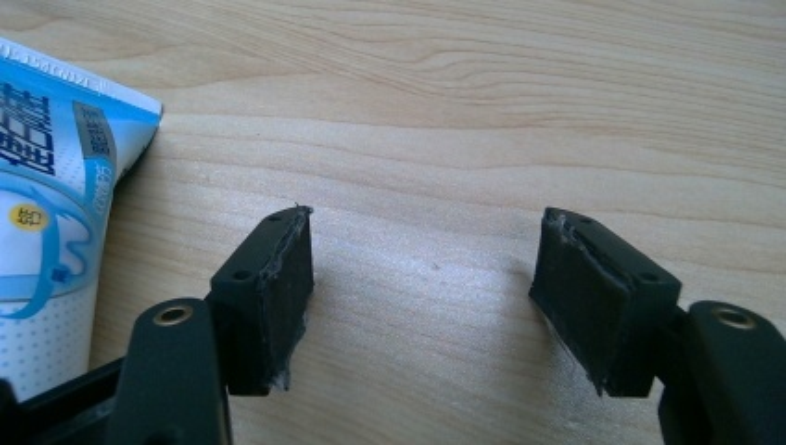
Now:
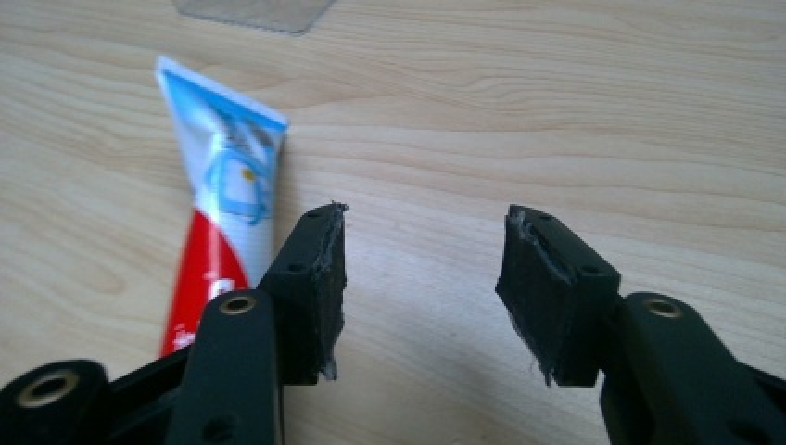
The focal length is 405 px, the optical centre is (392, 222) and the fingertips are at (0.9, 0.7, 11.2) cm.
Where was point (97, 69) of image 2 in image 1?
out of view
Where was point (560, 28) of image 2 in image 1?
out of view
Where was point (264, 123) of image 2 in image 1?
[117, 112]
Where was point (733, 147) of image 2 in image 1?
[759, 156]
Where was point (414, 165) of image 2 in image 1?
[340, 178]
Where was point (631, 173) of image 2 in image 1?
[635, 191]
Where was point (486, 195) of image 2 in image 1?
[441, 224]
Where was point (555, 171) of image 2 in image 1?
[536, 188]
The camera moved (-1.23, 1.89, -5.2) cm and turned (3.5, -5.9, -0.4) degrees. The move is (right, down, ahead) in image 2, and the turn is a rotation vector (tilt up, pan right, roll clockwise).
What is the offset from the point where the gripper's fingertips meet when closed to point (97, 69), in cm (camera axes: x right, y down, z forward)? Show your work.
In image 1: out of view, so can't triangulate
Estimated depth ≈ 23.8 cm
Right of the camera ≈ -17.6 cm
Down from the camera ≈ -9.1 cm
Offset = (right, down, depth) - fingertips = (-17.6, -9.1, 23.8) - (0.9, 0.7, 11.2) = (-18.5, -9.8, 12.6) cm
If I closed now, would that point be between the fingertips? no
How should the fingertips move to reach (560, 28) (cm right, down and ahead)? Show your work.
In image 1: out of view, so can't triangulate
Estimated depth ≈ 22.4 cm
Right of the camera = (x - centre x) * depth / focal length = (560 - 392) * 22.4 / 405 = 9.3 cm
Down from the camera = (y - centre y) * depth / focal length = (28 - 222) * 22.4 / 405 = -10.7 cm
Offset = (right, down, depth) - fingertips = (9.3, -10.7, 22.4) - (0.9, 0.7, 11.2) = (8.4, -11.4, 11.2) cm
If I closed now, would that point be between the fingertips? no
